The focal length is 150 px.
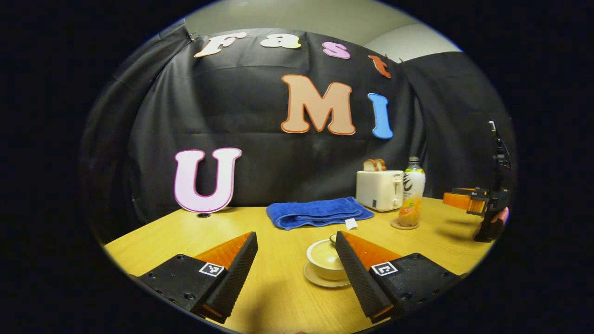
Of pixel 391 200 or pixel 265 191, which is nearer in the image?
pixel 391 200

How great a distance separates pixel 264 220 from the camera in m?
0.461

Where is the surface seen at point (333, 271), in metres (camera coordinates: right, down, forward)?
(0.042, 0.131, 0.127)

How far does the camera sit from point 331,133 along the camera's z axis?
2.226 feet

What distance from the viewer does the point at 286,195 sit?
0.693 meters

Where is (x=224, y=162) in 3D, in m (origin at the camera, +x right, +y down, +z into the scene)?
(-0.320, -0.036, 0.602)

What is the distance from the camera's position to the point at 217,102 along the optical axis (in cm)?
58.7

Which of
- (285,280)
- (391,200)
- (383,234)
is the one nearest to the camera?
(285,280)

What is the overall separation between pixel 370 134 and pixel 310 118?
38.4 cm

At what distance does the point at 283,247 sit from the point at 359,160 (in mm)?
647

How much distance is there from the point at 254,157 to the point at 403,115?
44.45 inches

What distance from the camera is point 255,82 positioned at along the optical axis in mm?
591

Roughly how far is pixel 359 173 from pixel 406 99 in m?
0.999

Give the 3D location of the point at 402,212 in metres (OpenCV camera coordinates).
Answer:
(0.298, 0.138, 0.328)

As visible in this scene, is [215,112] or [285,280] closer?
[285,280]

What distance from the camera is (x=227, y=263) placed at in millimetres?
75

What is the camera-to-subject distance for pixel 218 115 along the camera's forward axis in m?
0.597

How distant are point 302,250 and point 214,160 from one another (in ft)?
1.876

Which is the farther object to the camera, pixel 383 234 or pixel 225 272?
pixel 383 234

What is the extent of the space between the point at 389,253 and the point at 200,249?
0.325 m

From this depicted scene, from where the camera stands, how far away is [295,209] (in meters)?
0.467

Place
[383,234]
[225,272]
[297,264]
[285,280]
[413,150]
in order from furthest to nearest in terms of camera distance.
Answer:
1. [413,150]
2. [383,234]
3. [297,264]
4. [285,280]
5. [225,272]

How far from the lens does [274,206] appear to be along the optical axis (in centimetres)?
51.0
